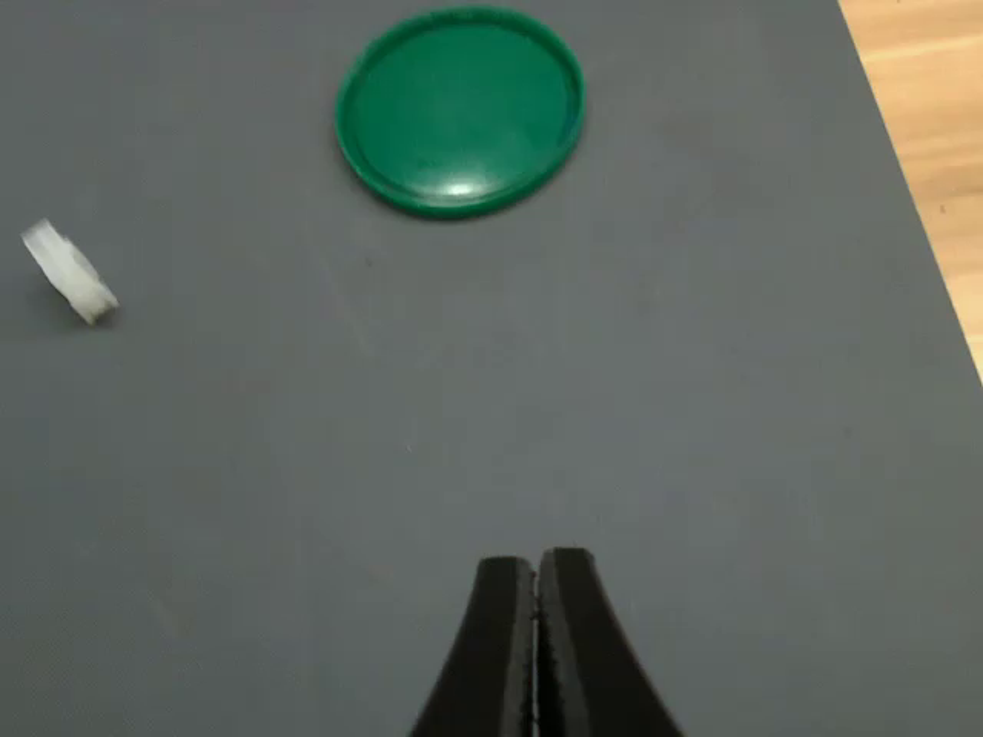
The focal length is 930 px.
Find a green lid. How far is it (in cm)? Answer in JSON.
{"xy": [458, 108], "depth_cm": 33.4}
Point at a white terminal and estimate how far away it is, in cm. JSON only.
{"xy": [71, 275], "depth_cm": 30.1}
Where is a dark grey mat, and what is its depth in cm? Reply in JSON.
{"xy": [615, 399], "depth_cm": 28.3}
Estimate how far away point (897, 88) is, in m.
0.32
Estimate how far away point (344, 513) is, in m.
0.28
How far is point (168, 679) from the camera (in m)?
0.26
